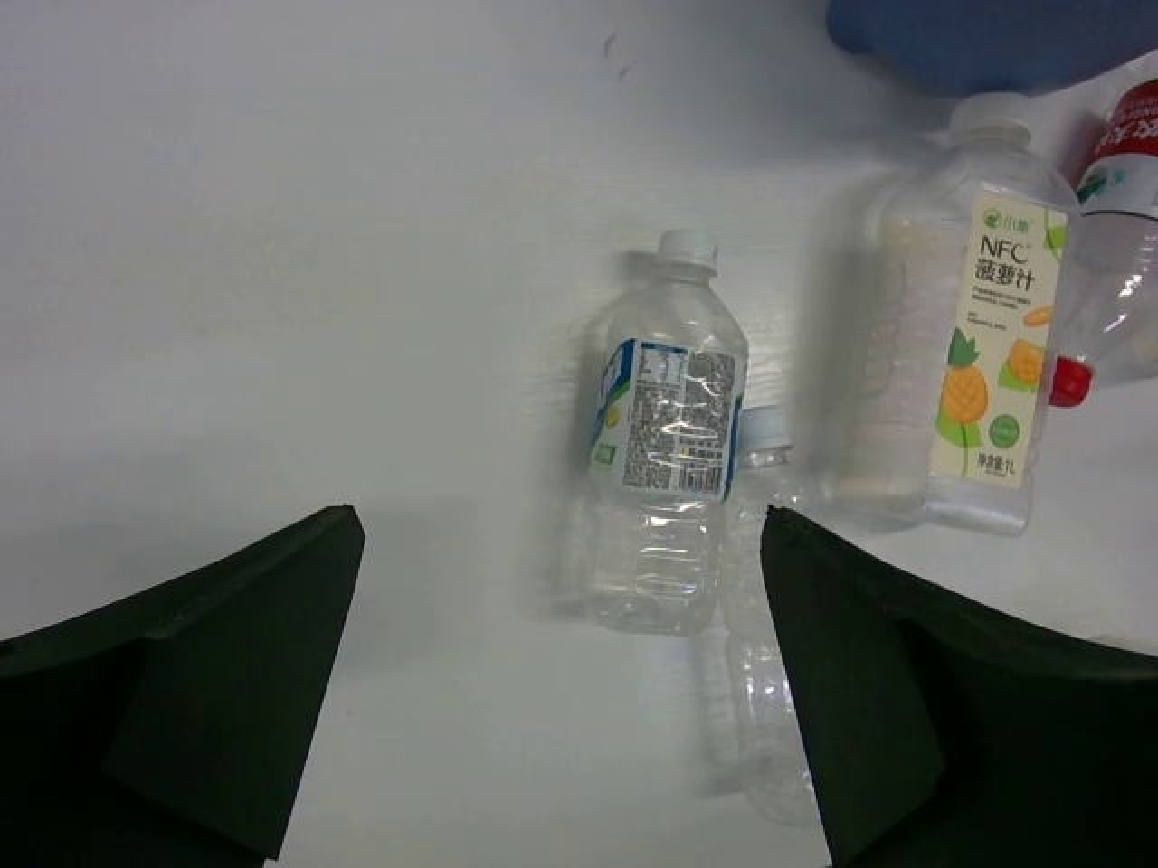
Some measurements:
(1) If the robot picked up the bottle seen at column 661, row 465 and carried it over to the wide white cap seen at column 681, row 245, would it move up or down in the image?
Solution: Up.
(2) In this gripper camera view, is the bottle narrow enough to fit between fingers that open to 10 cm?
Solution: Yes.
